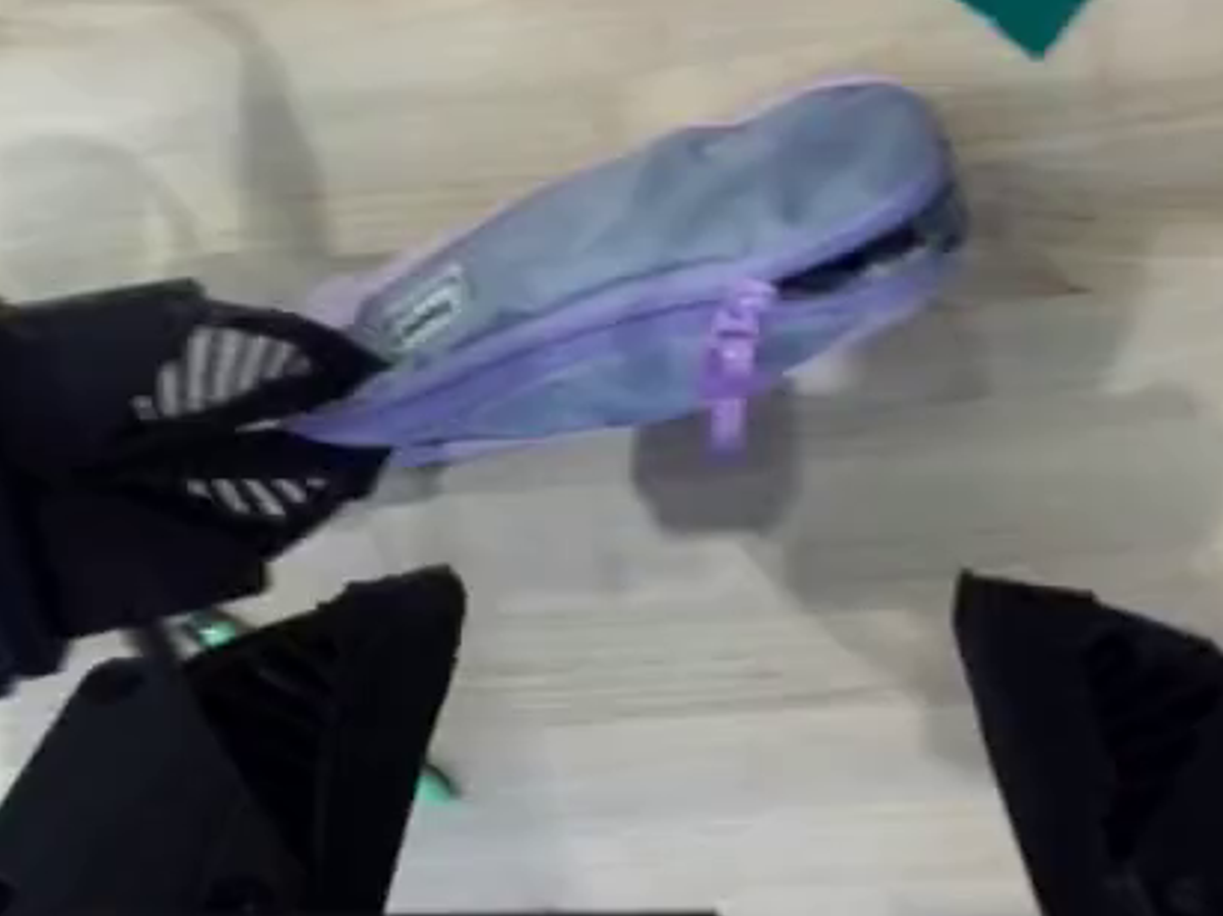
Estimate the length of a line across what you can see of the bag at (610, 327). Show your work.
Real size ~ 18.4 cm
Edge pixels: (338, 442), (953, 184)
Size in the image = sqrt((953 - 338)**2 + (442 - 184)**2) = 667 px
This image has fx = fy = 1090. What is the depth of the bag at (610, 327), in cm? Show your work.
Distance from the camera = focal length * real size / size in the image = 1090 * 18.4 / 667 = 30.1 cm
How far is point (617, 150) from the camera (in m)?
0.37
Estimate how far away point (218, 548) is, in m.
0.30
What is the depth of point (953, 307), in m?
0.36
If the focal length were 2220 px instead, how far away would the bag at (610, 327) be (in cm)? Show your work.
Distance from the camera = focal length * real size / size in the image = 2220 * 18.4 / 667 = 61.2 cm
